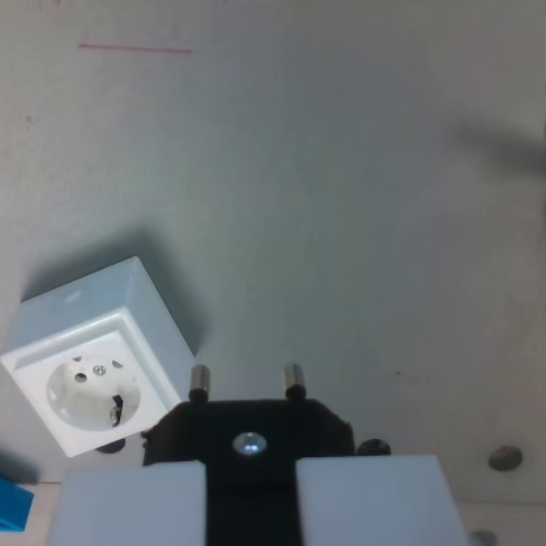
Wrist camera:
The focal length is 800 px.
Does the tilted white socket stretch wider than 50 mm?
yes

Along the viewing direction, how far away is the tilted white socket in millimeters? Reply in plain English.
Close to 353 mm.

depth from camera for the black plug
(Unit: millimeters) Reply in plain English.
Depth: 117 mm.

